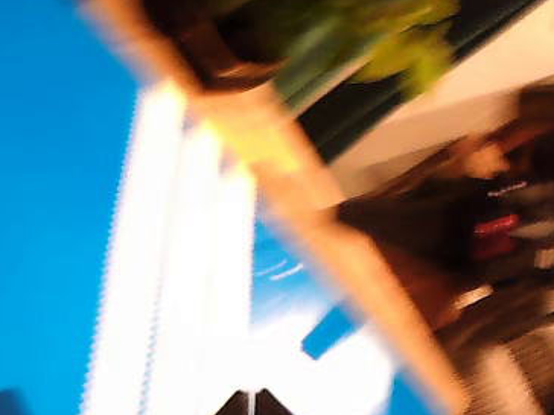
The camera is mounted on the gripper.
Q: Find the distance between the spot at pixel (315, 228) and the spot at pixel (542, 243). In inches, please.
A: 11.1 inches.
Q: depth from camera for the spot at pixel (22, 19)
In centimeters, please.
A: 27.6 centimeters.
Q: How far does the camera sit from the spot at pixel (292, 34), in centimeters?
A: 68.0 centimeters.
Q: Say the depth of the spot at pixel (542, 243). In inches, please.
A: 15.0 inches.
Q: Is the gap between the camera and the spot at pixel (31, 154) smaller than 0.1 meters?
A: No.
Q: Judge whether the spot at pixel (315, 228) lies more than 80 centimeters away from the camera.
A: No.
